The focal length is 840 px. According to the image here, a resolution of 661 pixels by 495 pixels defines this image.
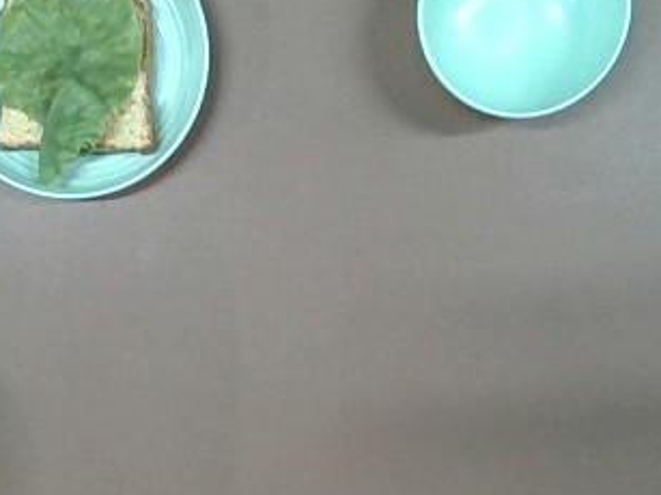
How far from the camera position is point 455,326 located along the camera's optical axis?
635 millimetres

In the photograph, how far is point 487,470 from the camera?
64.1 centimetres

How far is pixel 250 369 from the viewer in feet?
2.057

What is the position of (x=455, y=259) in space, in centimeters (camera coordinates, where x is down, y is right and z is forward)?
(1.0, 9.0, 63.2)

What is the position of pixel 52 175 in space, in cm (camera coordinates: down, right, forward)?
(-5.2, -19.8, 58.5)

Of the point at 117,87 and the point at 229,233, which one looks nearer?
the point at 117,87

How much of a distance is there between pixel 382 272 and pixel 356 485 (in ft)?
0.541

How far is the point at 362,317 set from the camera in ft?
2.066

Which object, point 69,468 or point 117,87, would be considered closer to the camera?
point 117,87

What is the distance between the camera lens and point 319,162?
2.046ft

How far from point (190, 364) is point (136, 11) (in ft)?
0.841

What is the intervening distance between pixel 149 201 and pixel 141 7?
0.444 feet

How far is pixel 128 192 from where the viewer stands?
2.022 feet

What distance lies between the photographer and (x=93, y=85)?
578 millimetres

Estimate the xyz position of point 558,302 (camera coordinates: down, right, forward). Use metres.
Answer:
(0.042, 0.166, 0.639)

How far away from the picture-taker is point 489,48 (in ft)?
2.032

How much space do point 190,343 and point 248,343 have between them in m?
0.044

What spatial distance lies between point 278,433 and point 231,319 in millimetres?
95

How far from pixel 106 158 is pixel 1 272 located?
12.0cm

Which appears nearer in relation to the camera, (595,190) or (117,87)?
(117,87)

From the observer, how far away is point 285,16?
0.618 m
